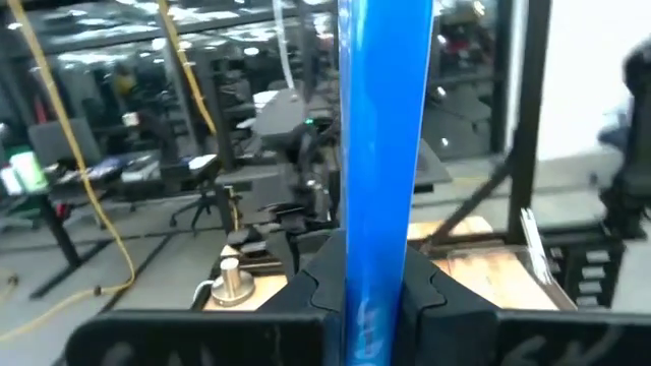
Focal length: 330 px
Measured from the camera, pixel (310, 122) is 0.38 m away.
Measured from the camera, pixel (77, 95) is 3.21 m away.
Measured from the camera, pixel (126, 266) is 2.70 m away.
Measured from the camera, pixel (129, 284) is 2.46 m away.
